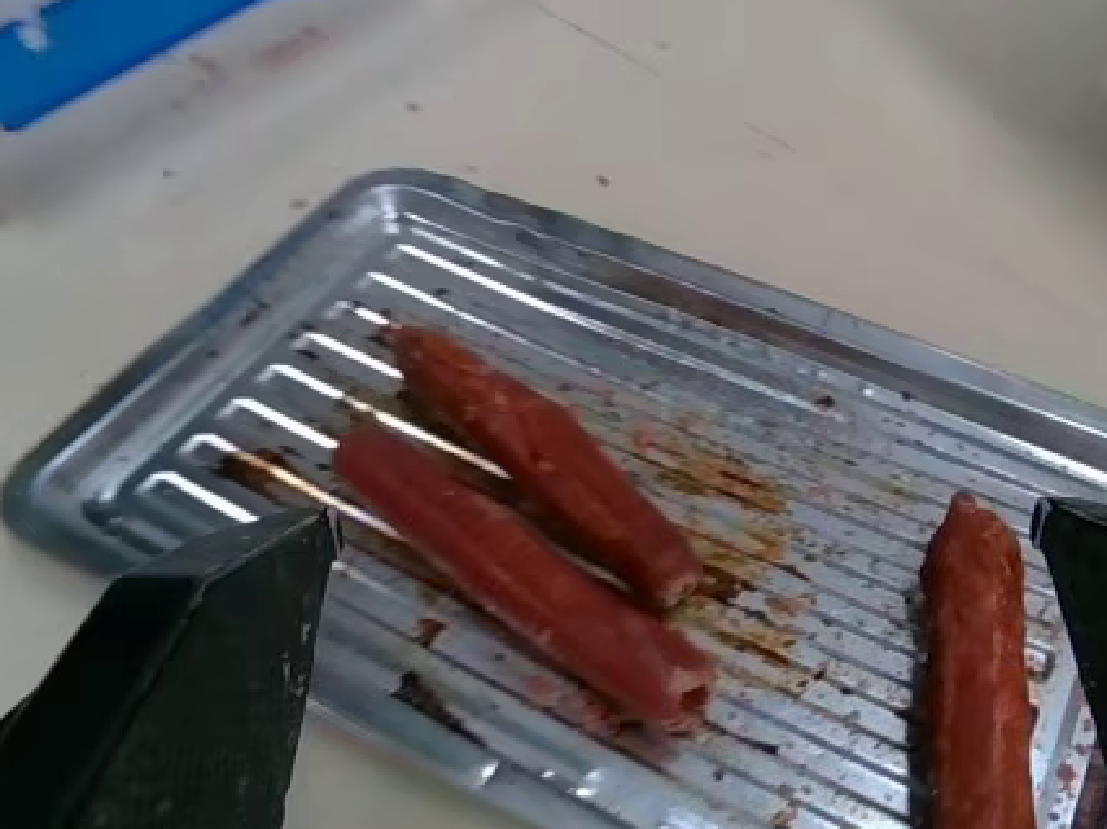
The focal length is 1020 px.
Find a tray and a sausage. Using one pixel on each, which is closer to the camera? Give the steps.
Tray: pixel (299, 389), depth ≈ 25.5 cm
Sausage: pixel (978, 755), depth ≈ 17.7 cm
Depths: 17.7 < 25.5
Closer: sausage
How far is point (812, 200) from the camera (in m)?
0.322
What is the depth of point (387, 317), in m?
0.272
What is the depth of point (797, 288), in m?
0.298
